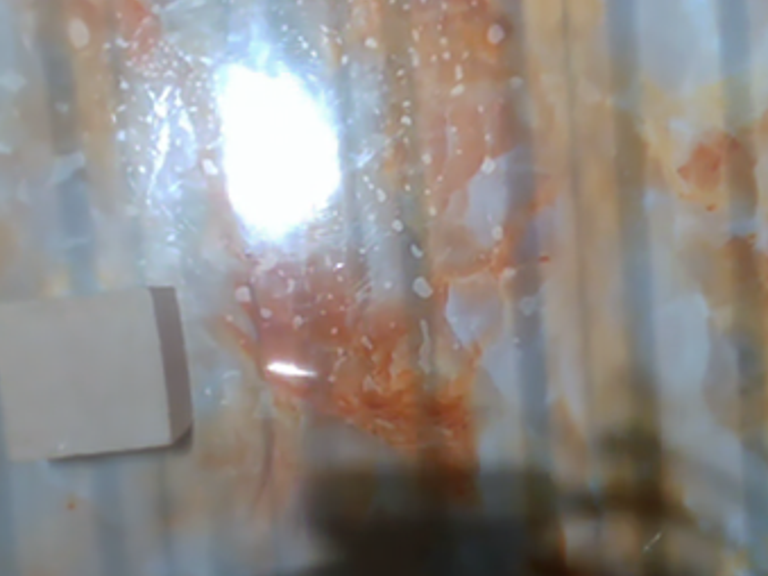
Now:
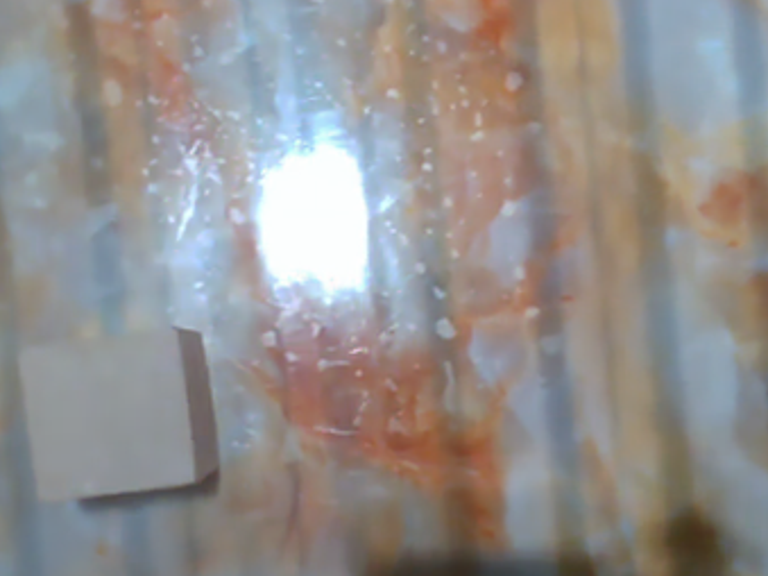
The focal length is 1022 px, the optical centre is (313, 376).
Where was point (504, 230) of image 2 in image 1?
[482, 188]
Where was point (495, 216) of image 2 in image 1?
[474, 174]
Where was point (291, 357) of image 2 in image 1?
[265, 313]
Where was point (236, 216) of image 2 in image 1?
[209, 167]
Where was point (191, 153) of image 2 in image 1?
[161, 100]
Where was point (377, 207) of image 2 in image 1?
[354, 161]
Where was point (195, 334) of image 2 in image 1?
[169, 290]
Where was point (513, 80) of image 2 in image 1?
[495, 33]
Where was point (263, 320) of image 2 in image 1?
[238, 276]
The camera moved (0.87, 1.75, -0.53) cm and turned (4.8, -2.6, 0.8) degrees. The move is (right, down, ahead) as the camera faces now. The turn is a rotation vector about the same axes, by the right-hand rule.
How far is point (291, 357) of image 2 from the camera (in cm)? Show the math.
In image 1: (265, 313)
Lens distortion: small
With the camera's turn undone = (265, 313) rotated by (-4.8, 2.6, -0.8) degrees = (311, 399)
Disparity in y = 399 - 357 = 42 px
Pixels from centre = 399 - 376 = 23 px
Depth = (focal length * move down - pixels from centre * move ahead) / disparity = (1022 * 1.75 - 23 * (-0.53)) / 42 = (1788.5 - (-12.19)) / 42 = 1800.69 / 42 = 42.9 cm
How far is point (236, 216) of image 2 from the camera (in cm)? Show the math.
In image 1: (209, 167)
Lens distortion: small
With the camera's turn undone = (209, 167) rotated by (-4.8, 2.6, -0.8) degrees = (255, 257)
Disparity in y = 257 - 216 = 41 px
Pixels from centre = 257 - 376 = -119 px
Depth = (focal length * move down - pixels from centre * move ahead) / disparity = (1022 * 1.75 - (-119) * (-0.53)) / 41 = (1788.5 - 63.07) / 41 = 1725.43 / 41 = 42.1 cm
